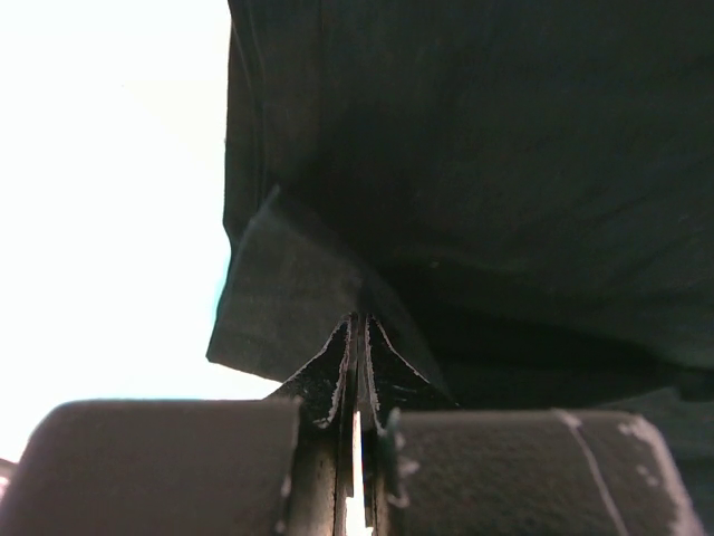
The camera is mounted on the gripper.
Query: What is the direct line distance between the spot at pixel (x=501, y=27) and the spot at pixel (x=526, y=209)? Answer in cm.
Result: 5.9
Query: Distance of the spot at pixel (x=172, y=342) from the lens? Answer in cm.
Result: 23.7
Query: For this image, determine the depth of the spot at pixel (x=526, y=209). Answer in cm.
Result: 15.4
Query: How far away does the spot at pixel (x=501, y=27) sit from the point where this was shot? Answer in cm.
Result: 12.5
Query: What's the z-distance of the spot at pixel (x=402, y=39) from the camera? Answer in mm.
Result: 131
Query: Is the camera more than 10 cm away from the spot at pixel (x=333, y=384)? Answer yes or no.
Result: No
